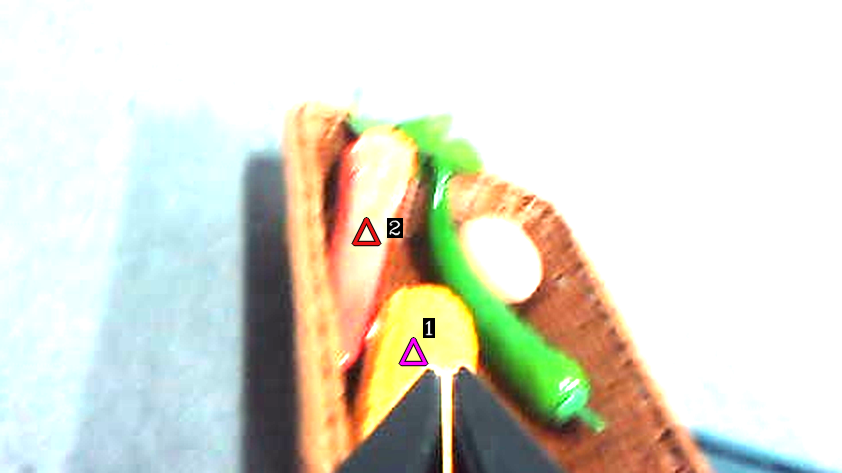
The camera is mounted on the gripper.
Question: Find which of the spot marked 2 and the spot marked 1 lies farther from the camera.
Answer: spot marked 2

